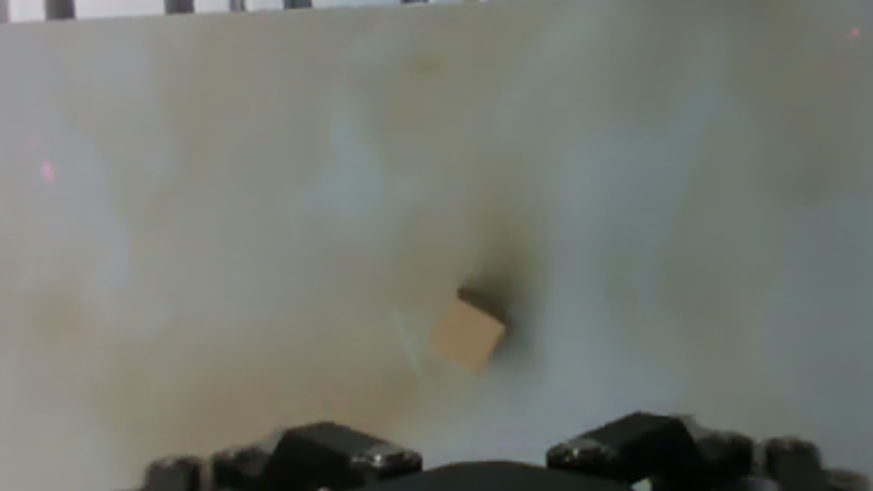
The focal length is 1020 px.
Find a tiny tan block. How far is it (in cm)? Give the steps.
Location: (467, 335)
Endpoints: (439, 320), (492, 351)
Apparent size = √((492 − 439)² + (351 − 320)²) = 61 px
Real size ≈ 2.1 cm
Distance = focal length × real size / apparent size = 1020 × 2.1 / 61 = 35.1 cm
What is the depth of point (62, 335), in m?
0.348
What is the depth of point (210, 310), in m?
0.348
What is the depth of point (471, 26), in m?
0.344
